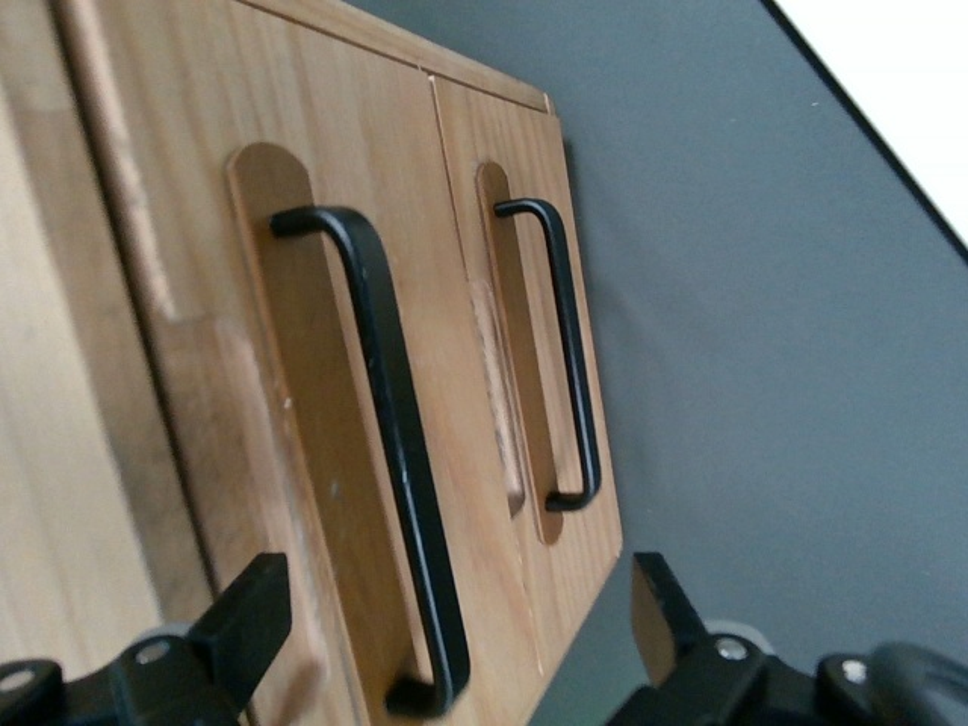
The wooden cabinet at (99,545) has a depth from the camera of 12.8 cm.
